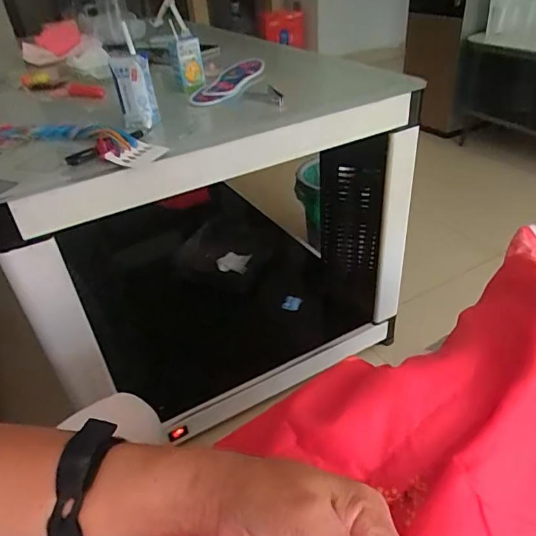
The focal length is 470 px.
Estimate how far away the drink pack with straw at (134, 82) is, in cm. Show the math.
Endpoints: (120, 21), (149, 130)
Real span ≈ 16.5 cm
Span in pixels = √((149 − 120)² + (130 − 21)²) = 113 px
Depth = focal length × real span ÷ span in pixels = 470 × 16.5 ÷ 113 = 68.6 cm
